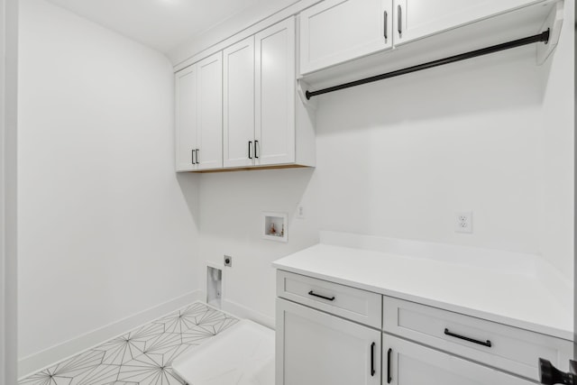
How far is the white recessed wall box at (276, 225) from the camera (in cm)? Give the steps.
Edge pixels: (275, 212), (275, 240)
Actual span ≈ 23.3 cm
Span in pixels = 240 - 212 = 28 px
Focal length ≈ 260 px
Depth = focal length * actual span / span in pixels = 260 * 23.3 / 28 = 216.4 cm
